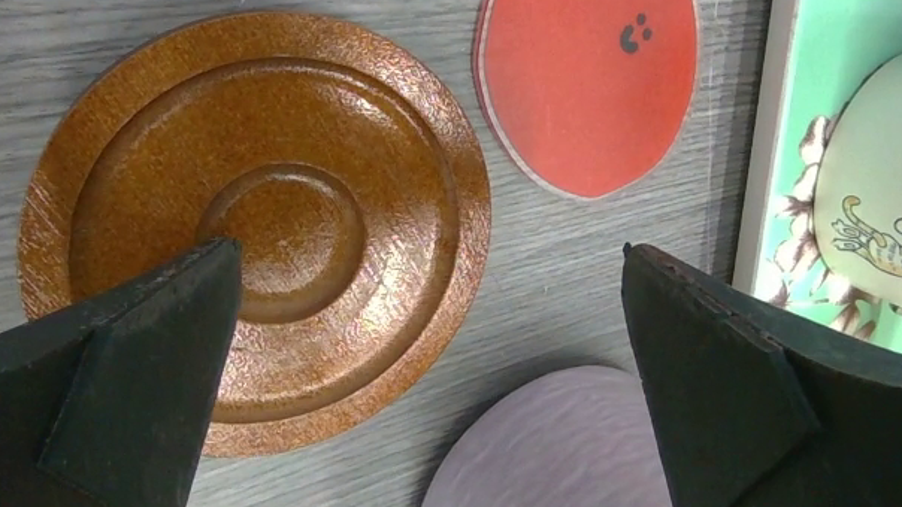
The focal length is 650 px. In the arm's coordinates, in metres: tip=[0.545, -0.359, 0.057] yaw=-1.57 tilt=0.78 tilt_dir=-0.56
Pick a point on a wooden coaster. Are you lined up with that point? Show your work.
Wooden coaster: at (266, 131)
Going straight down, the gripper lands at: (403, 232)
Error right in the picture ≈ -0.032 m
Error up in the picture ≈ 0.027 m
Picture right, in the arm's axes = (cos(yaw), sin(yaw)) = (cos(-1.57), sin(-1.57)) = (0.001, -1.000)
Picture up, in the arm's axes = (-sin(yaw), cos(yaw)) = (1.000, 0.001)
Move = error right × picture right + error up × picture up = -0.032 × (0.001, -1.000) + 0.027 × (1.000, 0.001) = (0.027, 0.032) m
Goal = tip + move = (0.545, -0.359) + (0.027, 0.032) = (0.572, -0.327) m
Distance to move = √(0.027² + 0.032²) = 0.042 m
Lined up (within 0.02 m)? 0.042 ≥ 0.02, so no
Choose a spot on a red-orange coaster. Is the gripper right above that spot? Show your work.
Red-orange coaster: at (587, 35)
Going straight down, the gripper lands at: (403, 232)
Error right in the picture ≈ 0.063 m
Error up in the picture ≈ 0.047 m
Picture right, in the arm's axes = (cos(yaw), sin(yaw)) = (cos(-1.57), sin(-1.57)) = (0.001, -1.000)
Picture up, in the arm's axes = (-sin(yaw), cos(yaw)) = (1.000, 0.001)
Move = error right × picture right + error up × picture up = 0.063 × (0.001, -1.000) + 0.047 × (1.000, 0.001) = (0.047, -0.063) m
Goal = tip + move = (0.545, -0.359) + (0.047, -0.063) = (0.592, -0.422) m
Distance to move = √(0.047² + (-0.063)²) = 0.079 m
Lined up (within 0.02 m)? 0.079 ≥ 0.02, so no
